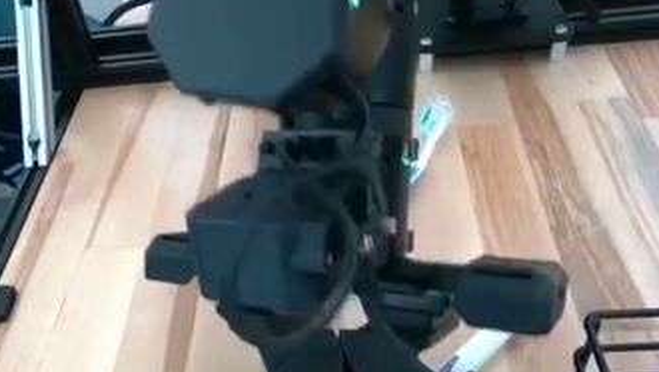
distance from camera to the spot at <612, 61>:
55 centimetres
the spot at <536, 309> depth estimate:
22 centimetres
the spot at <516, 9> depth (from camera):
56 centimetres
